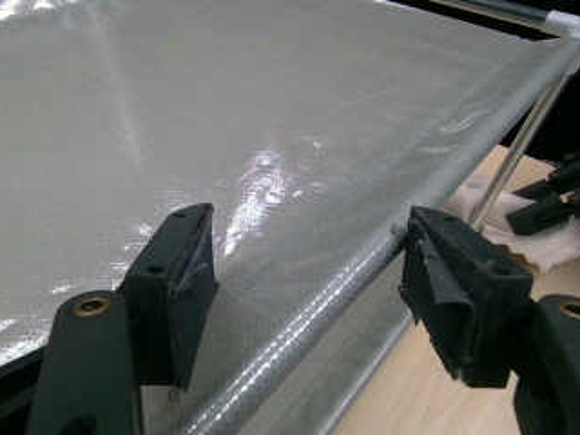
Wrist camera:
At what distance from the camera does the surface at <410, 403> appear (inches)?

I'd estimate 10.3 inches.

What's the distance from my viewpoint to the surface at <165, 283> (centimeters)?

Depth: 7.3 centimeters.

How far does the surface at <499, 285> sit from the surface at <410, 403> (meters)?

The distance is about 0.222 meters.

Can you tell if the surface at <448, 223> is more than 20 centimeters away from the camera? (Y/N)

N.

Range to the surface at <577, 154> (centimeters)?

That's 34.0 centimeters.

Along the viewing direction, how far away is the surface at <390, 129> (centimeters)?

Maybe 20.6 centimeters.

